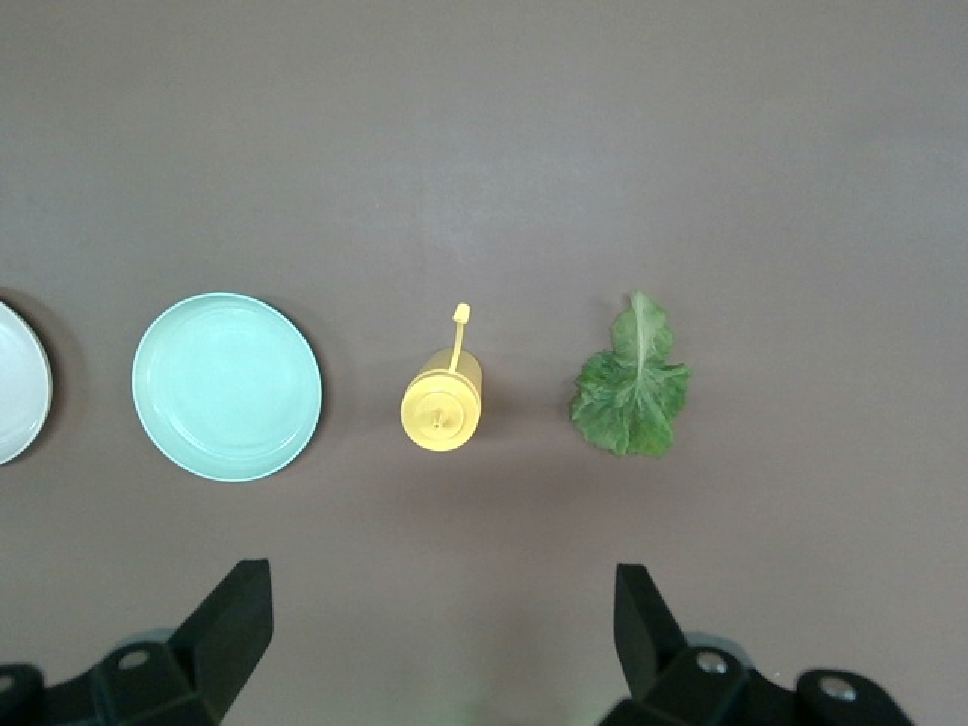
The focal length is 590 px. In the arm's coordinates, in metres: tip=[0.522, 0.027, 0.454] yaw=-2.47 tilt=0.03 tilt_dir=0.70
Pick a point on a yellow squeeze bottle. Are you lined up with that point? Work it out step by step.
Yellow squeeze bottle: pixel (442, 400)
Spot straight below the gripper: (483, 392)
Offset right in the image ≈ -0.030 m
Offset up in the image ≈ -0.001 m
Image right, in the arm's axes = (cos(yaw), sin(yaw)) = (cos(-2.47), sin(-2.47)) = (-0.783, -0.622)
Image up, in the arm's axes = (-sin(yaw), cos(yaw)) = (0.622, -0.783)
Move = offset right × image right + offset up × image up = -0.030 × (-0.783, -0.622) + (-0.001) × (0.622, -0.783) = (0.023, 0.019) m
Target = tip + move = (0.522, 0.027) + (0.023, 0.019) = (0.545, 0.046) m
Length of the move = √(0.023² + 0.019²) = 0.030 m
Lined up (within 0.02 m)? 0.030 ≥ 0.02, so no
